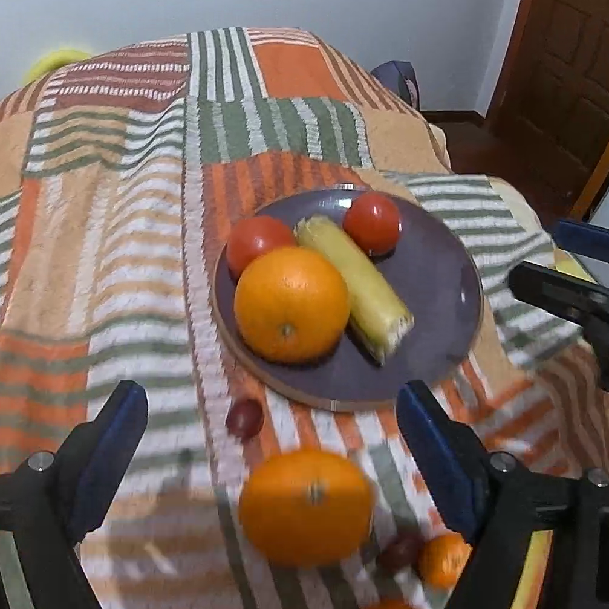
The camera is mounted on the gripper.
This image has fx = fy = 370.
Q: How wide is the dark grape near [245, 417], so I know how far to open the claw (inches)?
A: 0.8in
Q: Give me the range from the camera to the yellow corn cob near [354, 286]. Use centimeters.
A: Approximately 23.0cm.
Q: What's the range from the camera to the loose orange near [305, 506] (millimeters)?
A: 138mm or so.
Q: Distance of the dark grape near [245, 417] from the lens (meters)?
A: It's roughly 0.197m from the lens.
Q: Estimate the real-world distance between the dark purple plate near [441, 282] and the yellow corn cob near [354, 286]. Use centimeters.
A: About 8.2cm apart.
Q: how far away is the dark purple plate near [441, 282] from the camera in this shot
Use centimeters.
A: I'd say 26.1cm.
